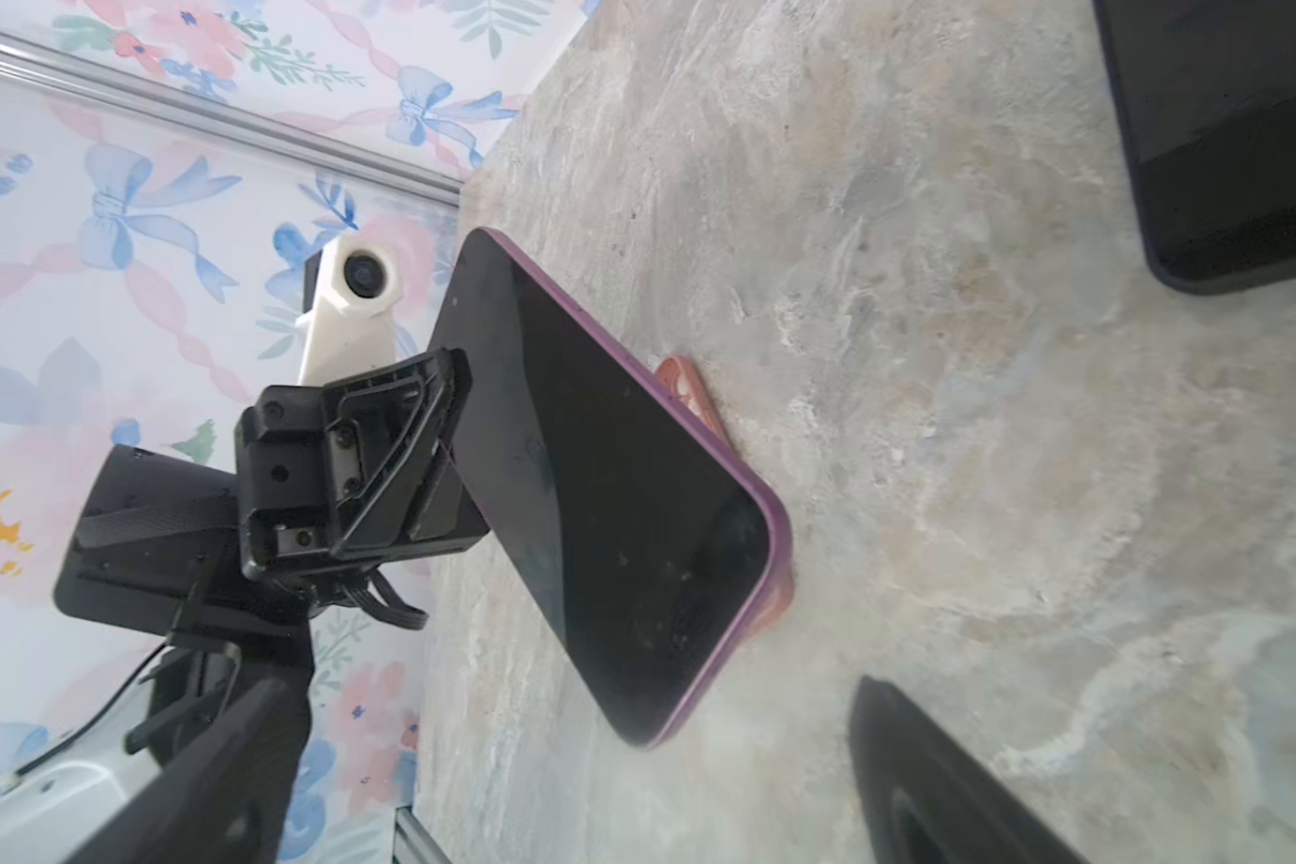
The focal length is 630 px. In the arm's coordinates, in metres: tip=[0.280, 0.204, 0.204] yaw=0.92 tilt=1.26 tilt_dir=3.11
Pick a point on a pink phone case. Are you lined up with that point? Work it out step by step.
Pink phone case: pixel (775, 577)
Going straight down, the gripper lands at: (1143, 683)
Offset right in the picture ~ -0.001 m
Offset up in the picture ~ 0.021 m
Picture right, in the arm's axes = (cos(yaw), sin(yaw)) = (cos(0.92), sin(0.92)) = (0.606, 0.796)
Picture up, in the arm's axes = (-sin(yaw), cos(yaw)) = (-0.796, 0.606)
Move = offset right * picture right + offset up * picture up = -0.001 * (0.606, 0.796) + 0.021 * (-0.796, 0.606) = (-0.017, 0.012) m
New position = tip + move = (0.280, 0.204) + (-0.017, 0.012) = (0.263, 0.216) m
Length of the move = sqrt((-0.017)**2 + 0.012**2) = 0.021 m
Lined up (within 0.02 m)? 0.021 >= 0.02, so no
